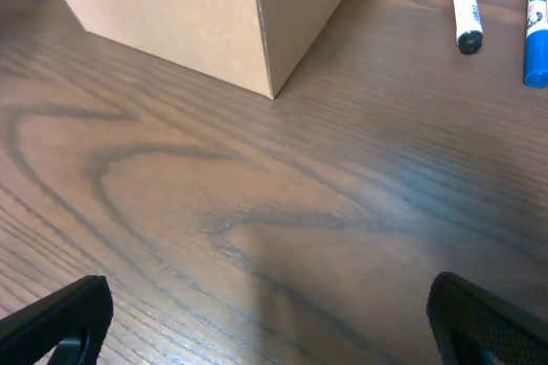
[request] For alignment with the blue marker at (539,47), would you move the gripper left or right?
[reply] Right for the blue marker at (539,47).
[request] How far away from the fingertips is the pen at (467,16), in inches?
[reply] approx 9.7 inches
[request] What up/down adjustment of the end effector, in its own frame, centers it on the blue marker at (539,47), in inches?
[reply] 2.2 inches up in the tool frame.
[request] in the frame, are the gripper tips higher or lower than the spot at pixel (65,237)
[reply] The gripper tips are lower in the frame.
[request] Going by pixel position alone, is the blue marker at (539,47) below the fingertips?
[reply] No.
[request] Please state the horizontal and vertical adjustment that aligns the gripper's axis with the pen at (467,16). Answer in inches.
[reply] Go 5.5 inches right and 2.9 inches up.
